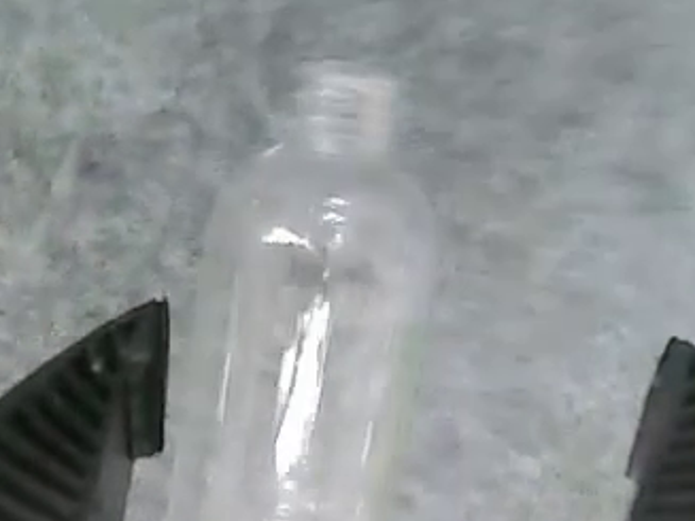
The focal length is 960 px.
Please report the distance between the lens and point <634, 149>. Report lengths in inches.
The depth is 8.5in.
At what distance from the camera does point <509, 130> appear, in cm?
Estimated at 20.4cm.
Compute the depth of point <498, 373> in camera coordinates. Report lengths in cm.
Looks like 22.2cm.
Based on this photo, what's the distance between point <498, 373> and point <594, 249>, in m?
About 0.034m apart.
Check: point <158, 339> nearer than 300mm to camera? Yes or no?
yes
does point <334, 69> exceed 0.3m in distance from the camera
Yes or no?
no
